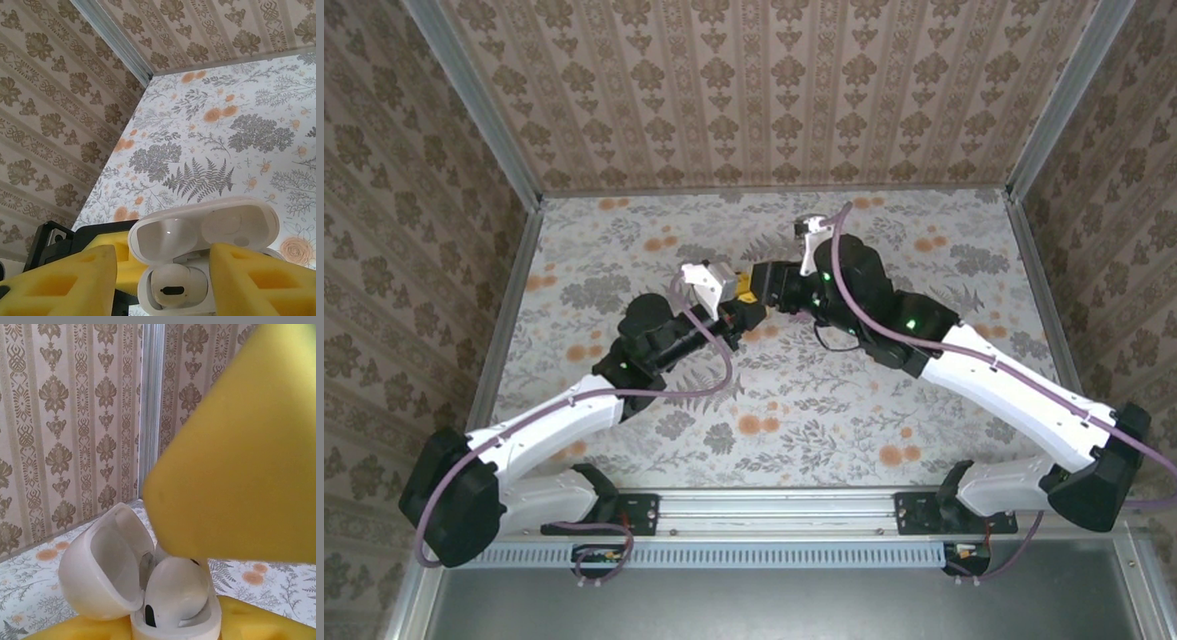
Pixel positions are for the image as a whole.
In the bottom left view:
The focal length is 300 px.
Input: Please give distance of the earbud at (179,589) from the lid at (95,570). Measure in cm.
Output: roughly 2.0 centimeters
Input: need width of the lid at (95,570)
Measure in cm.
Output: roughly 2.1 centimeters
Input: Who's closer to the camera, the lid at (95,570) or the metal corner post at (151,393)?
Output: the lid
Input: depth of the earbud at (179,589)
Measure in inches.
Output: roughly 2.6 inches
